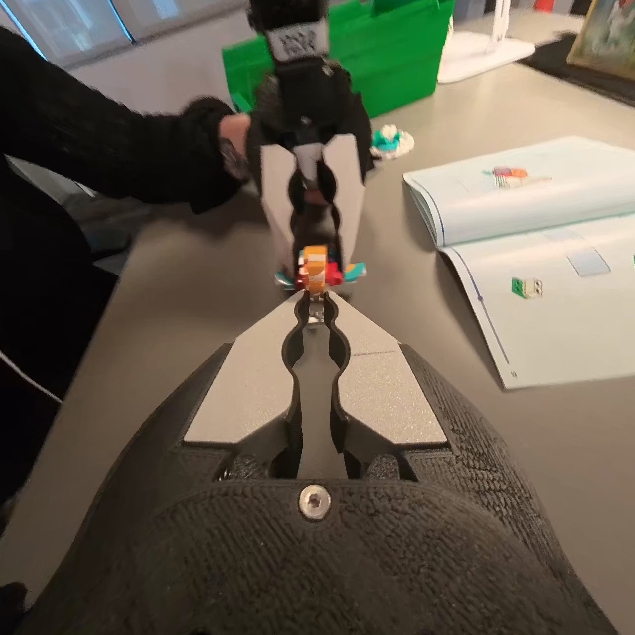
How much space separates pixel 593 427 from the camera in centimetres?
13.3

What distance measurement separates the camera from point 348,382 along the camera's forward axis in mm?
80

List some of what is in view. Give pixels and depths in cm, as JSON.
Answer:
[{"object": "green plastic box", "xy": [388, 68], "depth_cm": 35.6}]

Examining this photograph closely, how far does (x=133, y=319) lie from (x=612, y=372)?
1.158ft

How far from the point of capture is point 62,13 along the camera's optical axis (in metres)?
1.938

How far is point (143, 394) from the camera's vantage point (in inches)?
7.92

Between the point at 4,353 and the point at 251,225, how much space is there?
26.9 centimetres

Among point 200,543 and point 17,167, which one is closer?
point 200,543

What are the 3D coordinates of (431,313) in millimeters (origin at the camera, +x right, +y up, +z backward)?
(81, 3, -190)

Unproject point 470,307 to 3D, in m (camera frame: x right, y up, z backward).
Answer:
(0.107, 0.007, -0.187)

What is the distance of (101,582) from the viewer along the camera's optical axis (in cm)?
4.1

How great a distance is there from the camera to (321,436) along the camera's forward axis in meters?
0.157

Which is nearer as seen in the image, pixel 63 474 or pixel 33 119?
pixel 63 474

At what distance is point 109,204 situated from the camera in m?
2.271

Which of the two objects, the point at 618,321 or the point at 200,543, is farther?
the point at 618,321

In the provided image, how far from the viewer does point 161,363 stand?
8.45 inches

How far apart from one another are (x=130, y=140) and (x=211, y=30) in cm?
267.8

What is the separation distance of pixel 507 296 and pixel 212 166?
0.314 meters
